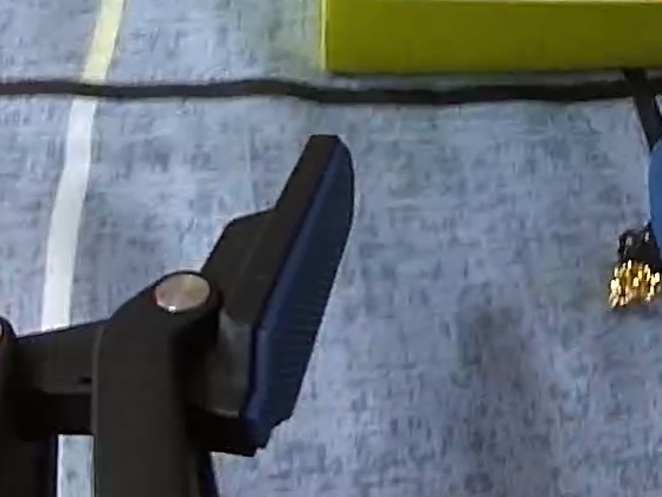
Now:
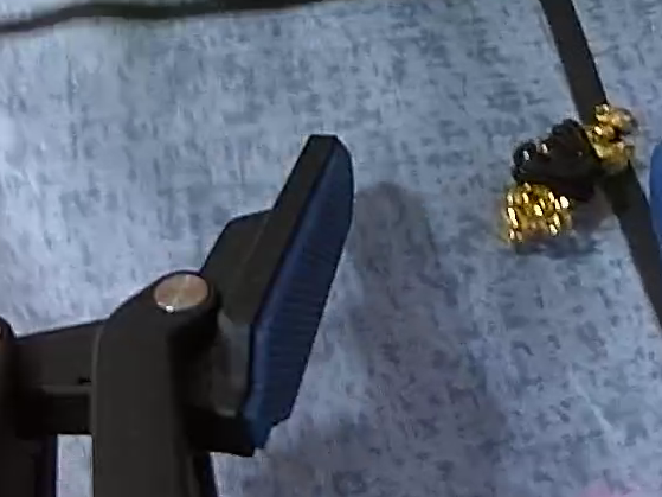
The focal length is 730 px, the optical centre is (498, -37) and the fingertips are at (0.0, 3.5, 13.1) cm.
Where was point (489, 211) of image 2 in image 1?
[597, 281]
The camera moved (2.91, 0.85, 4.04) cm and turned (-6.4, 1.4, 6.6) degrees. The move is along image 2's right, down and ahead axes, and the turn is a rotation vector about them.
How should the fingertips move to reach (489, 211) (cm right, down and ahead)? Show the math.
Match in image 1: (597, 281)
Lens distortion: too large to triangulate
Depth: about 13.1 cm
Right of the camera: about -0.2 cm
Down from the camera: about 4.6 cm
Offset = (right, down, depth) - fingertips = (-0.2, 4.6, 13.1) - (0.0, 3.5, 13.1) = (-0.2, 1.1, 0.0) cm
Would the fingertips close on that exact spot? maybe
